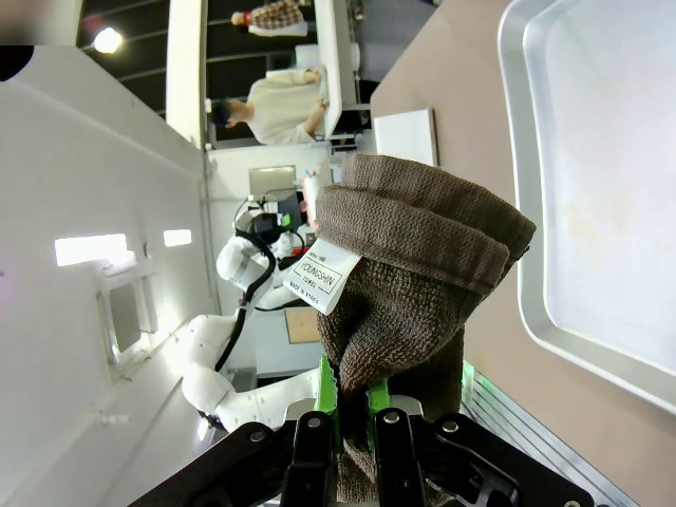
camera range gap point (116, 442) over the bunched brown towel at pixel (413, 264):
213.1cm
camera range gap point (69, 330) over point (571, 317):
167.2cm
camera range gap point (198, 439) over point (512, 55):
360.9cm
